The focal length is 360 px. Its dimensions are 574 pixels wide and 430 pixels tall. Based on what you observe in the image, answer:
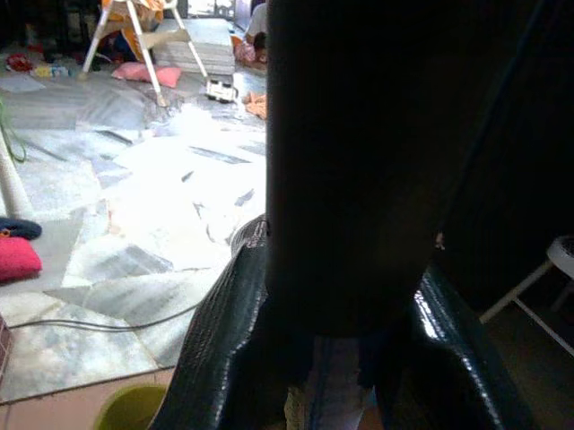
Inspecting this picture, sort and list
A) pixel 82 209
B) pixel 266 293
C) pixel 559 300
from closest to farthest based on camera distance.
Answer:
pixel 266 293 < pixel 559 300 < pixel 82 209

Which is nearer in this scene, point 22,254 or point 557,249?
point 557,249

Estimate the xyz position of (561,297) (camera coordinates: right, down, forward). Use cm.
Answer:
(77.7, 24.6, 101.8)

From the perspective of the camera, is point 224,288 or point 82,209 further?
point 82,209

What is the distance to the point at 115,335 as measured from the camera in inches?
37.87

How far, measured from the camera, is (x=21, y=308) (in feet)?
3.225

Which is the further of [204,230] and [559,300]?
[204,230]

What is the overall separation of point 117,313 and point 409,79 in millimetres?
1117

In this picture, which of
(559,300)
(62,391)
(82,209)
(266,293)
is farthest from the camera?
(82,209)

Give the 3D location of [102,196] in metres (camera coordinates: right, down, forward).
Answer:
(-0.702, -0.052, 1.405)

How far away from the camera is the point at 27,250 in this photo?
3.499 ft

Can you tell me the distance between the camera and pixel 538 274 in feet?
3.244

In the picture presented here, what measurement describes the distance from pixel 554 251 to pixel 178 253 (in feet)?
3.509

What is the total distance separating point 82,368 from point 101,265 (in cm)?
34.2

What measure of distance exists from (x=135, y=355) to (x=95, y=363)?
9.2cm

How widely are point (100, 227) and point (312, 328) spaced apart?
1368 millimetres

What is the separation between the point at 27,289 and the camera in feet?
3.380

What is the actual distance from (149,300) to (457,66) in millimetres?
1129

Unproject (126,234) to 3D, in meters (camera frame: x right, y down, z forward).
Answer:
(-0.547, 0.083, 1.261)

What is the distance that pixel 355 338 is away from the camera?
0.204 ft

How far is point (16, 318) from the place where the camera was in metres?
0.960

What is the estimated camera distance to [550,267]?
934 mm

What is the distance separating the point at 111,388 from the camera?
858mm
